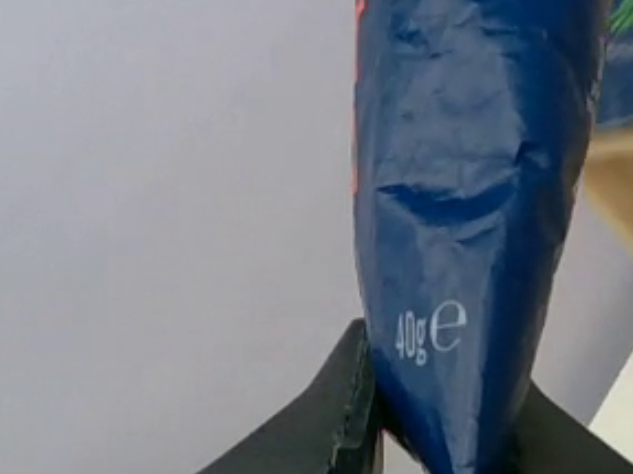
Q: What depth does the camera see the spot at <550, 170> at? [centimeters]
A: About 9.4 cm.
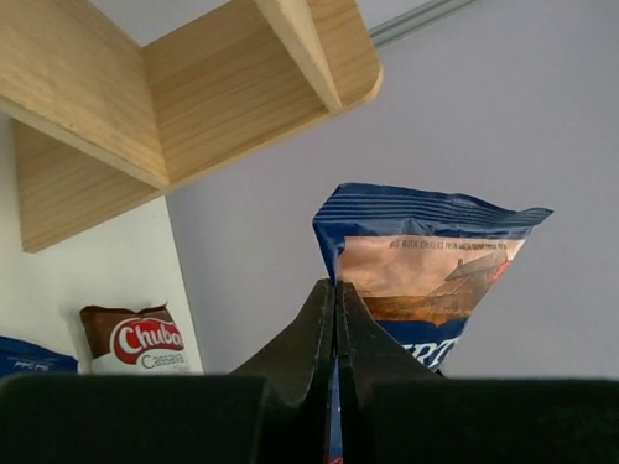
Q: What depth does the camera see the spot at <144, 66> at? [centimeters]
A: About 60.9 cm.
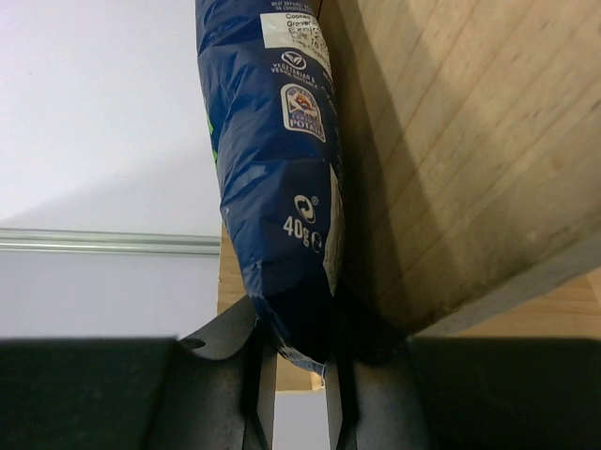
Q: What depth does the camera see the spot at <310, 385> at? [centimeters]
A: About 19.7 cm.
